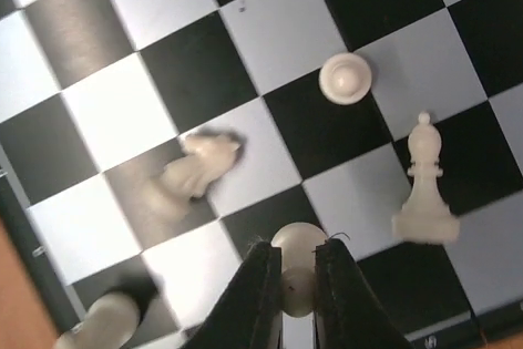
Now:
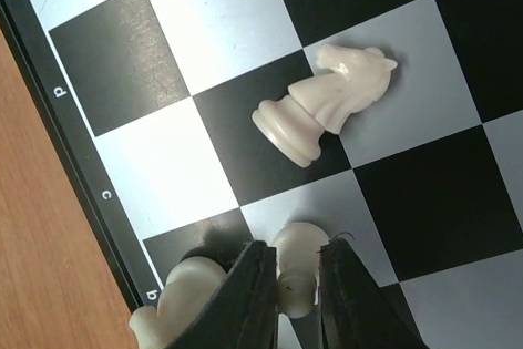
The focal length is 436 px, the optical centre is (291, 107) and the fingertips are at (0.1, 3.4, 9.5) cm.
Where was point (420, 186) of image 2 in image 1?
[267, 227]
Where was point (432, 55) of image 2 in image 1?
[265, 137]
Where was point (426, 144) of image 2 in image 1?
[267, 197]
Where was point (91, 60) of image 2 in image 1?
[23, 149]
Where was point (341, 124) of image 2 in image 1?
[204, 189]
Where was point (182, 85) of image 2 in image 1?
[93, 165]
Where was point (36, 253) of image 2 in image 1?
out of view
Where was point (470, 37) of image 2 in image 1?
[288, 123]
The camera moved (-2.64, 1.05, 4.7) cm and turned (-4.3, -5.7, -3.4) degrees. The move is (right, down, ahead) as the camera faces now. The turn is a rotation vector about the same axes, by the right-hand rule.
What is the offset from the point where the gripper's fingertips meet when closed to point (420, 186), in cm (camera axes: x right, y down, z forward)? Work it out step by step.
In image 1: (267, 227)
Lens distortion: small
Corrected for the turn = (267, 227) rotated by (4.3, 5.7, 3.4) degrees = (304, 192)
Parallax in x = 304 - 420 = -116 px
Pixels from centre = 304 - 291 = 13 px
Depth = (focal length * move right - pixels from centre * move ahead) / parallax = (436 * (-2.64) - 13 * 4.7) / (-116) = (-1151.04 - 61.1) / (-116) = -1212.14 / (-116) = 10.4 cm
Right of the camera = (x - centre x) * depth / focal length = (420 - 291) * 10.4 / 436 = 3.1 cm
Down from the camera = (y - centre y) * depth / focal length = (186 - 107) * 10.4 / 436 = 1.9 cm
From the fingertips = (right, down, depth) - fingertips = (3.1, 1.9, 10.4) - (0.1, 3.4, 9.5) = (3.0, -1.5, 0.9) cm
Between the fingers? maybe
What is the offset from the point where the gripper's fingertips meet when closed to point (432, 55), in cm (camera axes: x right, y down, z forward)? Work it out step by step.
In image 1: (265, 137)
Lens distortion: small
Corrected for the turn = (265, 137) rotated by (4.3, 5.7, 3.4) degrees = (308, 104)
Parallax in x = 308 - 432 = -124 px
Pixels from centre = 308 - 291 = 17 px
Depth = (focal length * move right - pixels from centre * move ahead) / parallax = (436 * (-2.64) - 17 * 4.7) / (-124) = (-1151.04 - 79.9) / (-124) = -1230.94 / (-124) = 9.9 cm
Right of the camera = (x - centre x) * depth / focal length = (432 - 291) * 9.9 / 436 = 3.2 cm
Down from the camera = (y - centre y) * depth / focal length = (55 - 107) * 9.9 / 436 = -1.2 cm
From the fingertips = (right, down, depth) - fingertips = (3.2, -1.2, 9.9) - (0.1, 3.4, 9.5) = (3.1, -4.6, 0.4) cm
Between the fingers? no
